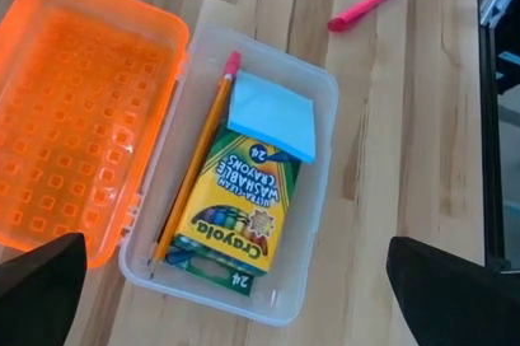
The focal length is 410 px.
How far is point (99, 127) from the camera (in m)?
0.332
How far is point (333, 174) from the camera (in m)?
0.372
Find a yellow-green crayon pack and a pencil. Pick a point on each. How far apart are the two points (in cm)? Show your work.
Yellow-green crayon pack: at (233, 219), depth ≈ 30.1 cm
Pencil: at (235, 59), depth ≈ 36.2 cm
Gap across the image ≈ 13.5 cm
Depth gap = 36.2 - 30.1 = 6.1 cm
Total distance = √(gap across the image² + depth gap²) = √(13.5² + 6.1²) = 14.8 cm
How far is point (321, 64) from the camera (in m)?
0.408
